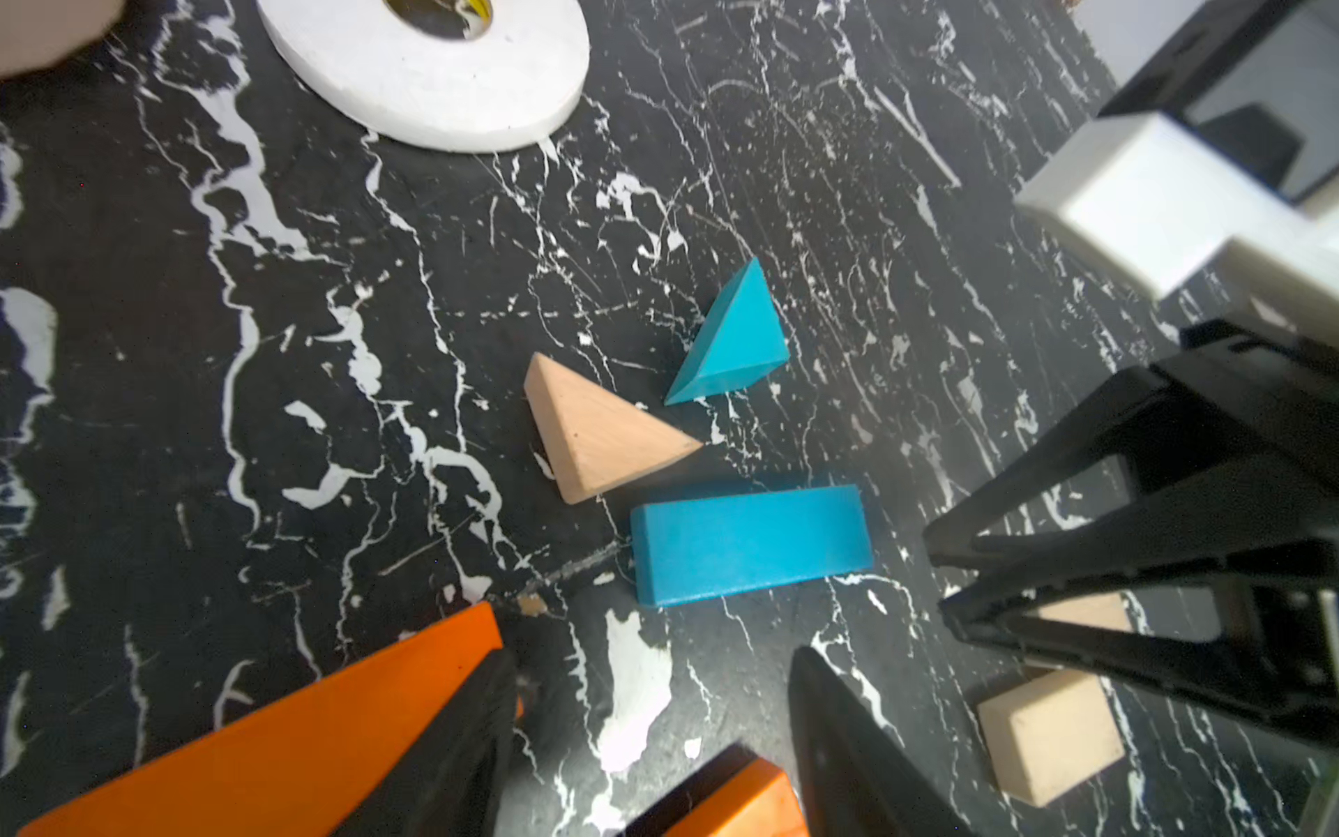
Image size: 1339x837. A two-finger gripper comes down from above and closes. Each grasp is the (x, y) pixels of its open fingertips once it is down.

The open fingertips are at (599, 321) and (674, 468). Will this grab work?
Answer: No

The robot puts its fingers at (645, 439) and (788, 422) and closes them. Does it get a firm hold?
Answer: No

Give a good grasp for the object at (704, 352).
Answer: [[663, 309], [757, 418]]

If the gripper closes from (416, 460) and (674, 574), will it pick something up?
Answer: No

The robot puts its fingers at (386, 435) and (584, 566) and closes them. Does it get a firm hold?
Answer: No

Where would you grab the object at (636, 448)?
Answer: [[550, 534], [614, 391]]

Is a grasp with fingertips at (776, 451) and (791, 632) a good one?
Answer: Yes

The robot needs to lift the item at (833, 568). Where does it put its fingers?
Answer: [[725, 468], [750, 624]]

